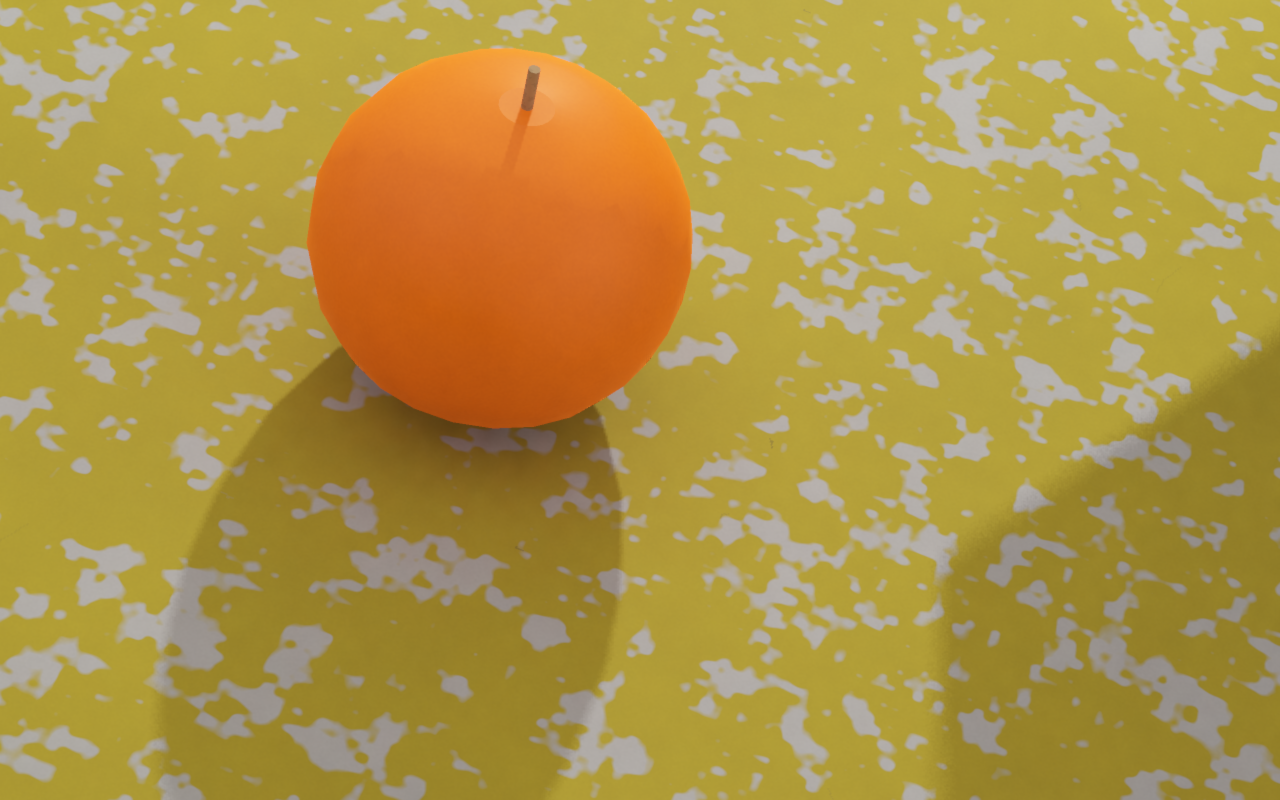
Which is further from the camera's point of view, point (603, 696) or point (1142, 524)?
point (1142, 524)

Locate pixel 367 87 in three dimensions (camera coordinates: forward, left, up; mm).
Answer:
(803, 64, 73)

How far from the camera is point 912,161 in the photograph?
81.9 cm

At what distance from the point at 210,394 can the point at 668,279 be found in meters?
0.103

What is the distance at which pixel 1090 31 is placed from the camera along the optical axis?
0.866 m

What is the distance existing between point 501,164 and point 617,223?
2.6 cm

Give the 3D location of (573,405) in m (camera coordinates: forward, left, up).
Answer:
(0.710, 0.014, -0.001)

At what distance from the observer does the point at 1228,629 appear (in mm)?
732

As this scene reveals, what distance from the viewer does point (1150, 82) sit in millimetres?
856

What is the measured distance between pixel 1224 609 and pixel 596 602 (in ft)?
0.453

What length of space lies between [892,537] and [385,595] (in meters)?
0.112

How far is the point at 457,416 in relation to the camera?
71.0 cm

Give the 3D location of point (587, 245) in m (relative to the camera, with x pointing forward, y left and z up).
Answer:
(0.686, 0.011, 0.031)

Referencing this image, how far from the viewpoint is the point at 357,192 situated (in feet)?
2.275

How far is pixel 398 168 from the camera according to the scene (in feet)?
2.260

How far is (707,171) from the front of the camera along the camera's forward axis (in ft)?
2.637

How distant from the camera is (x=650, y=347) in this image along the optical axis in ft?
2.335

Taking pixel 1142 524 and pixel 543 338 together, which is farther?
pixel 1142 524

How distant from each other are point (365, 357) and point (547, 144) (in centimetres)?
5.9

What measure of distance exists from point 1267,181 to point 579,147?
0.221 metres
